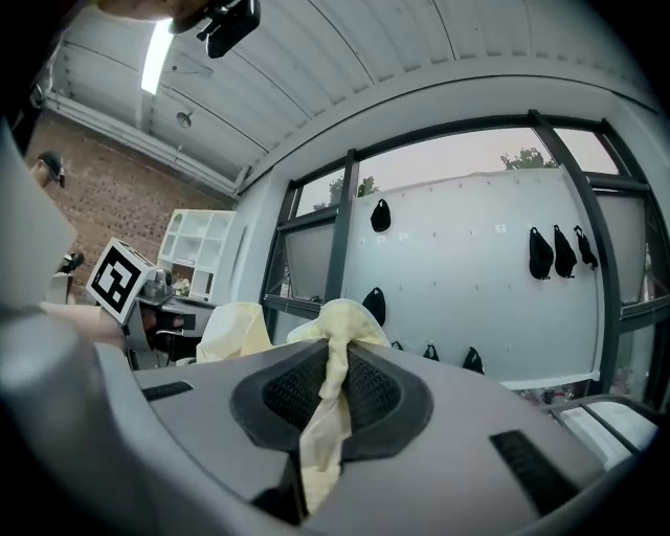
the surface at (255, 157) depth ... 185 centimetres
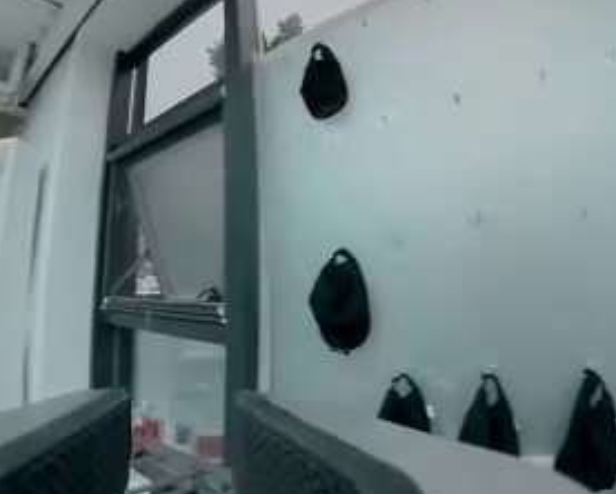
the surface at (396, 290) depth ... 84 centimetres
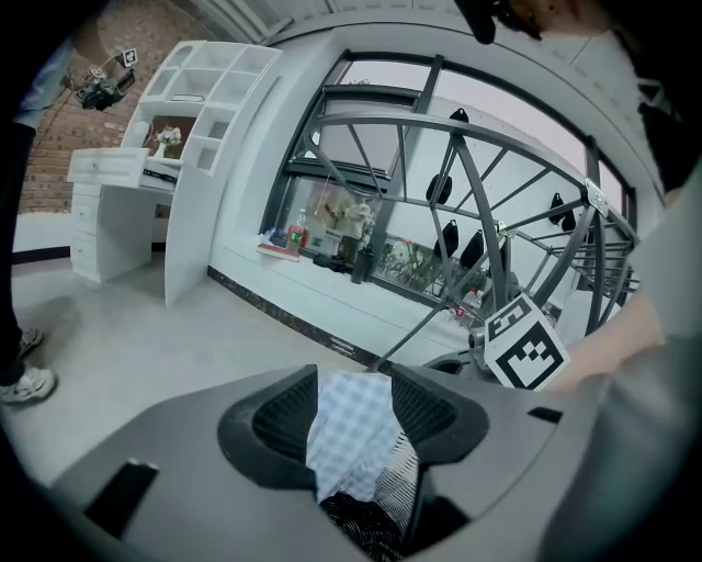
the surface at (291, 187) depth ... 125 centimetres
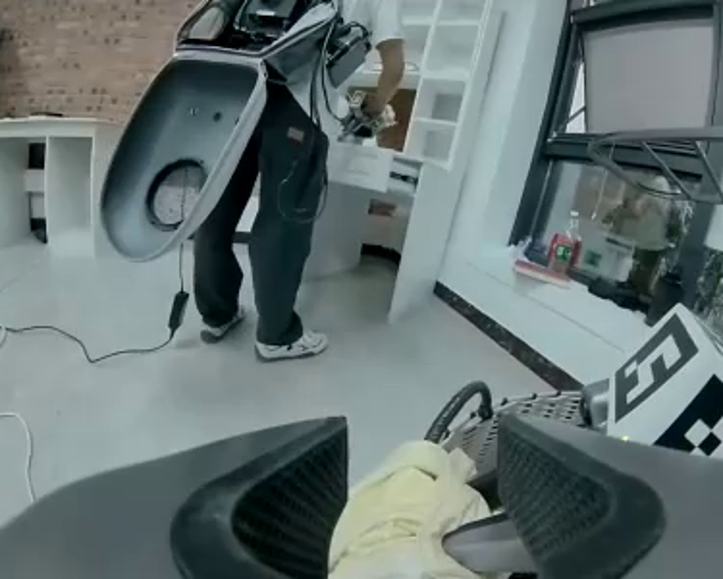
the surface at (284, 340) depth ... 92 centimetres
